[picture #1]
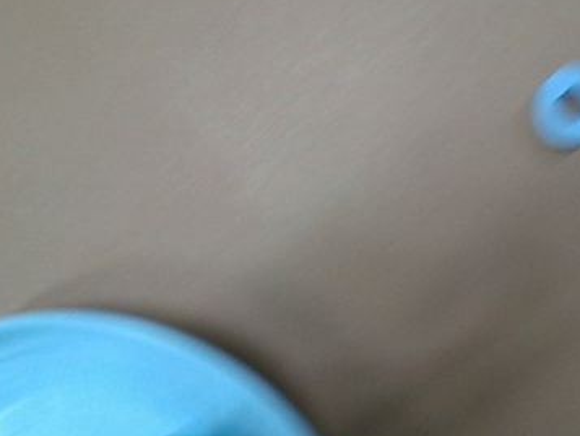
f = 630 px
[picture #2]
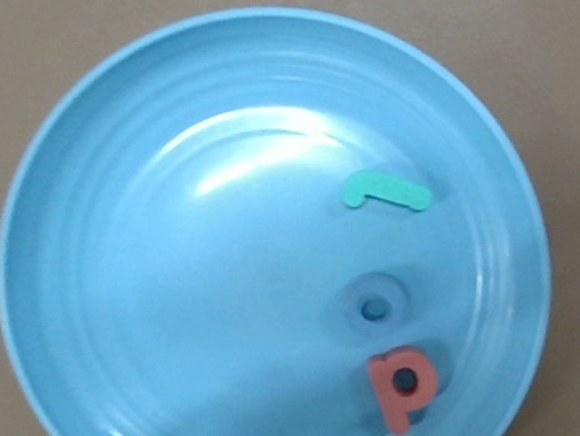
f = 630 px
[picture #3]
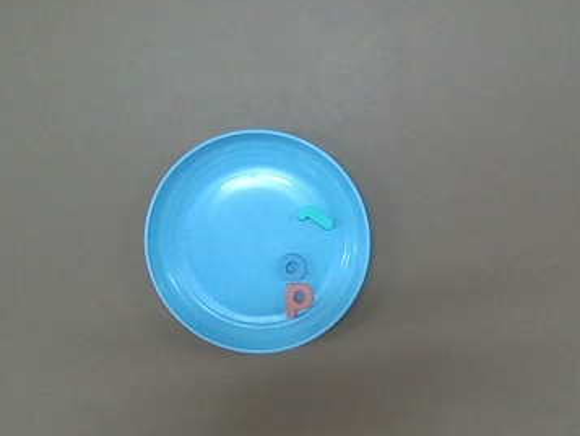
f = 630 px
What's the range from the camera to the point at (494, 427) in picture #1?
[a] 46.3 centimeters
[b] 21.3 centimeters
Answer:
[b] 21.3 centimeters
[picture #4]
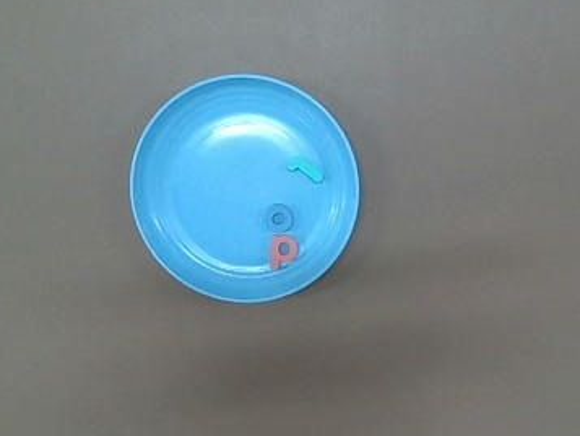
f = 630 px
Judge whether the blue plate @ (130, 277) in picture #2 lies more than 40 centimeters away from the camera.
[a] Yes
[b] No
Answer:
[b] No
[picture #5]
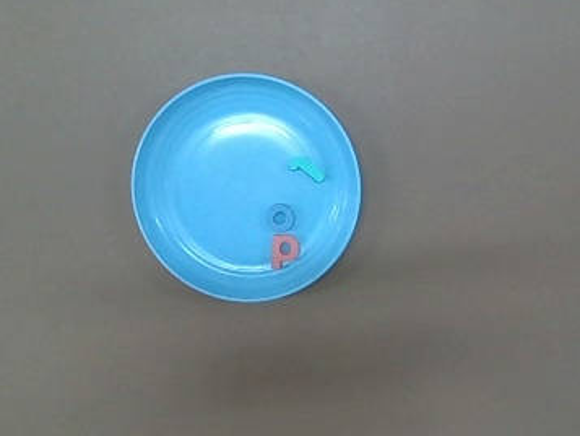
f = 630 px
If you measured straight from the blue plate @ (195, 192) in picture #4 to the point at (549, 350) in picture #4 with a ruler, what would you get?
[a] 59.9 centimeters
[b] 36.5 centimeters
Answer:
[b] 36.5 centimeters
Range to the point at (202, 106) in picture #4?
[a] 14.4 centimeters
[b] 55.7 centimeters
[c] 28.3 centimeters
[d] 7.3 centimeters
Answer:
[b] 55.7 centimeters
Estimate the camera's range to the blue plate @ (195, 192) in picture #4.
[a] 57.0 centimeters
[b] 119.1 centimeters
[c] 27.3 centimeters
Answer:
[a] 57.0 centimeters
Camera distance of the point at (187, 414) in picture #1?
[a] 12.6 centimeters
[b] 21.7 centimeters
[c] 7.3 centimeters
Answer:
[b] 21.7 centimeters
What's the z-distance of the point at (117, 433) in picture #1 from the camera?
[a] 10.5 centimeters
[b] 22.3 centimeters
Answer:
[b] 22.3 centimeters
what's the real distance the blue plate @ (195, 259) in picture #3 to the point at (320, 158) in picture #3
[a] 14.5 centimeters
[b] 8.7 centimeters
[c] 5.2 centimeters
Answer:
[a] 14.5 centimeters
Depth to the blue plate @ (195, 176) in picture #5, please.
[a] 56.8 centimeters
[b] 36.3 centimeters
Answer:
[a] 56.8 centimeters
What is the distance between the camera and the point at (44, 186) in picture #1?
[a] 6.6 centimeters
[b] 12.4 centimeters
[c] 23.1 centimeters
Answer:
[c] 23.1 centimeters
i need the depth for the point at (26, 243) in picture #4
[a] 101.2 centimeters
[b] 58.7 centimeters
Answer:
[b] 58.7 centimeters
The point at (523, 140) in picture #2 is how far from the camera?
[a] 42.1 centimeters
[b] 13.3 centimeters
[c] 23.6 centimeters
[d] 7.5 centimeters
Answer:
[c] 23.6 centimeters
